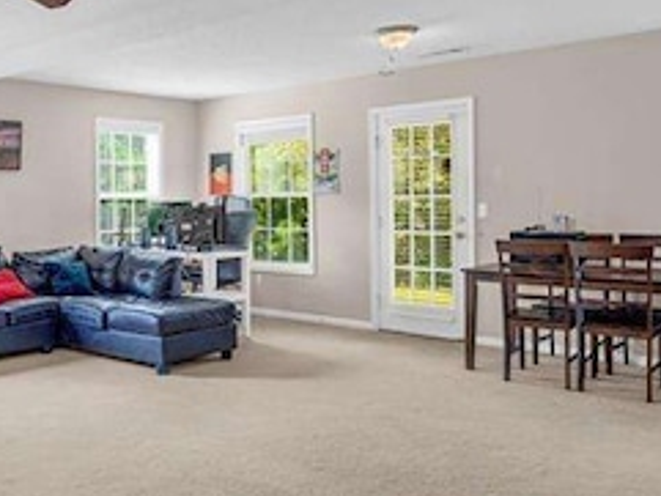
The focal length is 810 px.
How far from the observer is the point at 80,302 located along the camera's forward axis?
626cm

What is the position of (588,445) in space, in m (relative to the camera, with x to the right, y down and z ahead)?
(1.20, 0.97, 4.58)

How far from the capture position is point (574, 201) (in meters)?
7.00

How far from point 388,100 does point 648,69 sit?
2132 mm

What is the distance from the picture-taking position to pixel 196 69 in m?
7.12

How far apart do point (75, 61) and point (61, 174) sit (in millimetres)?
1994

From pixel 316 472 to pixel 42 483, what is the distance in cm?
124

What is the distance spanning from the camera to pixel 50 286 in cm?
672

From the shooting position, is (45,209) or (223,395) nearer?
(223,395)

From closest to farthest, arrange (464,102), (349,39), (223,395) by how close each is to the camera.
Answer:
(223,395)
(349,39)
(464,102)

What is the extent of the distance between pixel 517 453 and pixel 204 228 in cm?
400

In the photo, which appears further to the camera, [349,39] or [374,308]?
[374,308]

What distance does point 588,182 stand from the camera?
6929 millimetres

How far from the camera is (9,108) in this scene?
7044 mm

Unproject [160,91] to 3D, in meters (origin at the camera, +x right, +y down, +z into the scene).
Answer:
(-1.78, -1.65, 8.32)

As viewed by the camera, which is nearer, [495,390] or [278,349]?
[495,390]

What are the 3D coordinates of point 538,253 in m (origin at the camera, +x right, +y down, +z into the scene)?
(1.29, 0.02, 5.93)

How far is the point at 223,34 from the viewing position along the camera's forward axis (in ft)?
19.0

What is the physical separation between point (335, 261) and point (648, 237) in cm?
282

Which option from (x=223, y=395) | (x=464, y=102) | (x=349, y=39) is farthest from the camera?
(x=464, y=102)

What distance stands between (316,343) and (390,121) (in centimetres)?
223

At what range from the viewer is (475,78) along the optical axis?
7397 mm

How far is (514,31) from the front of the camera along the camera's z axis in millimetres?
6295
